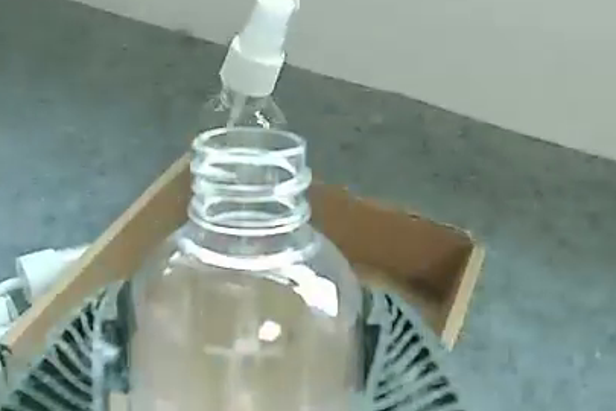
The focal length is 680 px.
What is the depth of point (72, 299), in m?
0.282
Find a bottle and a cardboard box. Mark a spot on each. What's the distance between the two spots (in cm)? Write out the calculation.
Bottle: pixel (245, 332), depth: about 11.0 cm
Cardboard box: pixel (425, 259), depth: about 33.7 cm
Gap in the image plane: about 8.3 cm
Depth gap = 33.7 - 11.0 = 22.7 cm
Distance = sqrt(gap in the image plane^2 + depth gap^2) = sqrt(8.3^2 + 22.7^2) = 24.2 cm
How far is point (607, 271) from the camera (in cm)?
36.9
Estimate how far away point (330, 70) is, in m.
0.487
